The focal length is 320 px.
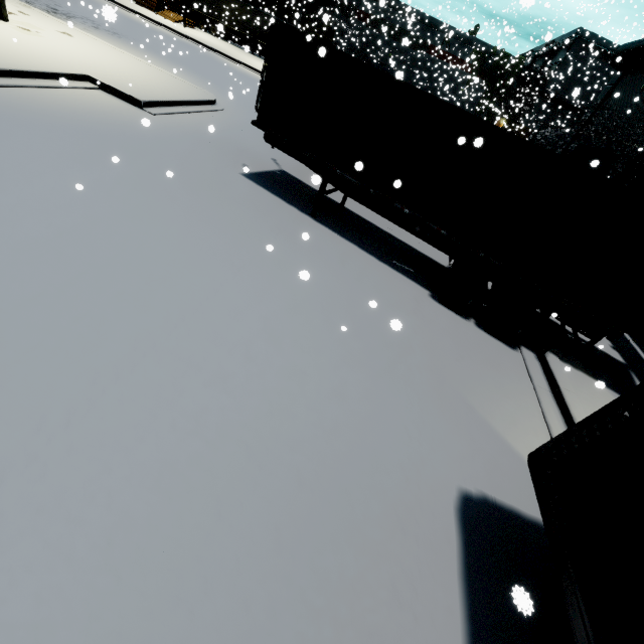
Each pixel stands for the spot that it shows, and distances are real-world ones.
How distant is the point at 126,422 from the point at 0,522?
3.67ft

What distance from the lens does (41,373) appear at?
11.4 ft

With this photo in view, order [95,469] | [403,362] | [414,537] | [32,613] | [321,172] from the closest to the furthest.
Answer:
[32,613]
[95,469]
[414,537]
[403,362]
[321,172]

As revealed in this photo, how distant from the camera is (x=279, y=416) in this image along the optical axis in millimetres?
4105

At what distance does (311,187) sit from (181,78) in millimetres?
9513

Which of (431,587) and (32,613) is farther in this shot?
(431,587)

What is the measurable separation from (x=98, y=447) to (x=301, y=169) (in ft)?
37.1

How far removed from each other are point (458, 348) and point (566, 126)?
188ft

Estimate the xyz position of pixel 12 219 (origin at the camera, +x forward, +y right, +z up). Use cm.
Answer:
(500, -480, 158)

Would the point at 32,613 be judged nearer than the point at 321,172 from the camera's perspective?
Yes

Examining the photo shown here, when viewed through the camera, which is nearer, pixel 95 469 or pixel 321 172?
pixel 95 469

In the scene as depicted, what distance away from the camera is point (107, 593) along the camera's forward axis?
97.7 inches

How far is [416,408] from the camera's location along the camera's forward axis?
16.7 ft

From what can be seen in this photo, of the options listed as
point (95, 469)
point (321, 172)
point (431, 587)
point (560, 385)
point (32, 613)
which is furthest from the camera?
point (321, 172)

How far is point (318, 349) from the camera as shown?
17.3 feet

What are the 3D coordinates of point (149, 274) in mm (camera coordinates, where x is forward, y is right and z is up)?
(5172, -2772, 768)

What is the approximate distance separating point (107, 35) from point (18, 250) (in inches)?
797

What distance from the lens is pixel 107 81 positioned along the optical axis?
35.2 feet

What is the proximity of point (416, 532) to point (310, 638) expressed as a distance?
4.98 feet

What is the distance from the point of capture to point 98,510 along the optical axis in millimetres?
2812

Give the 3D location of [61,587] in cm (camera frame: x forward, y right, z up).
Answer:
(241, -195, -199)

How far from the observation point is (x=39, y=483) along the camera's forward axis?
110 inches

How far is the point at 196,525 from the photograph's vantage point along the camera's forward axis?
2.98 meters
